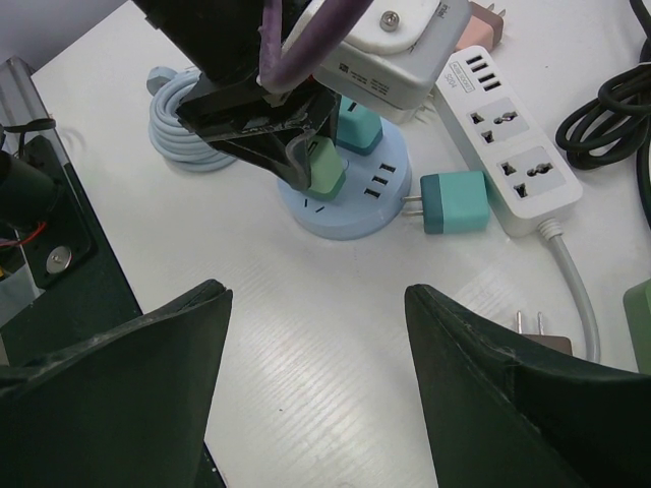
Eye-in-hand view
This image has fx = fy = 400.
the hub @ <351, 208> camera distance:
12 inches.
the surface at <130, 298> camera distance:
14 inches.
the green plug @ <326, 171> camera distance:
11 inches.
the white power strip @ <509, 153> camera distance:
11 inches.
